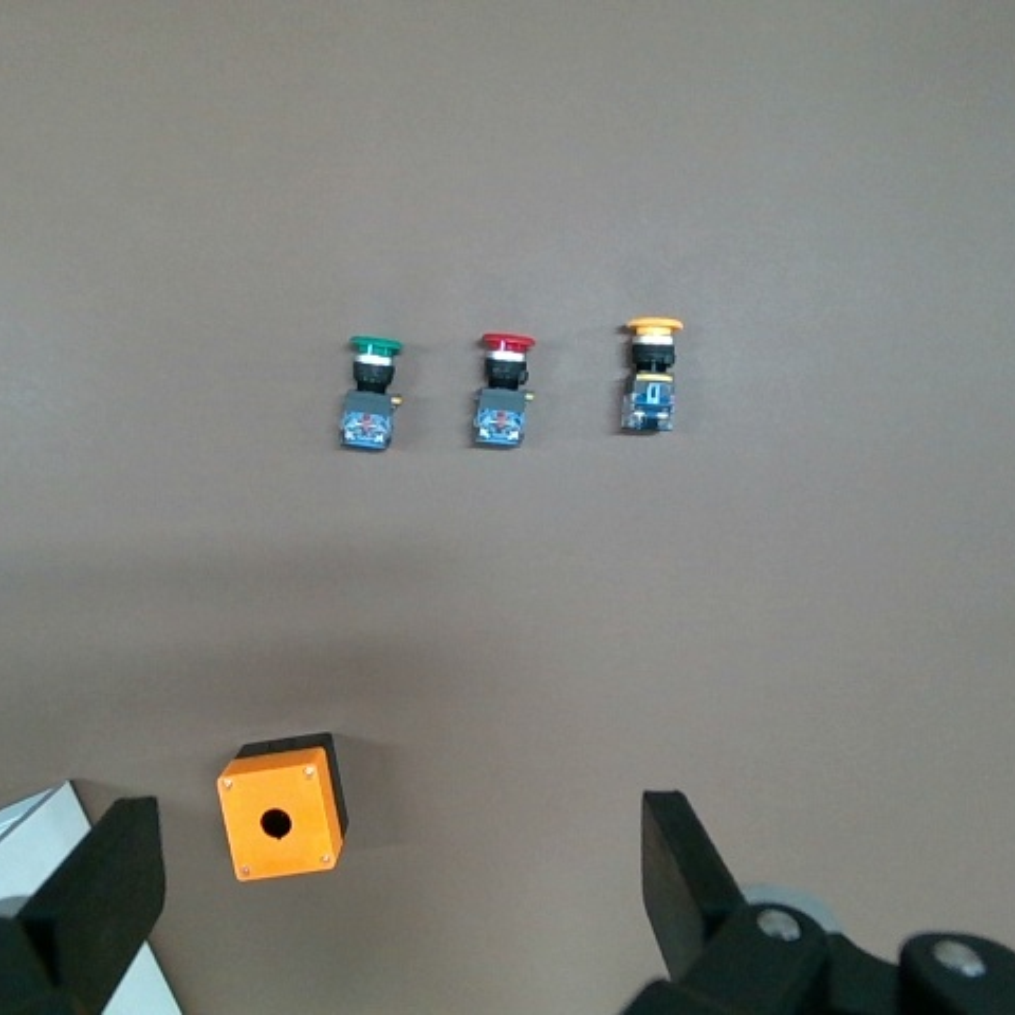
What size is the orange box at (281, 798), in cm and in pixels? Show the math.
True span ~ 9.6 cm
Edge pixels: (273, 740), (293, 874)
Span in the image = sqrt((293 - 273)**2 + (874 - 740)**2) = 135 px
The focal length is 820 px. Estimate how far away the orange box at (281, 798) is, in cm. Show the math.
Depth = focal length * true span / span in the image = 820 * 9.6 / 135 = 58.3 cm
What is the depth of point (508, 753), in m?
0.627
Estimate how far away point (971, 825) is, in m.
0.621
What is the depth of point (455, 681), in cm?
62.2
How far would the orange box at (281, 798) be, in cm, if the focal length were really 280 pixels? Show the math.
Depth = focal length * true span / span in the image = 280 * 9.6 / 135 = 19.9 cm
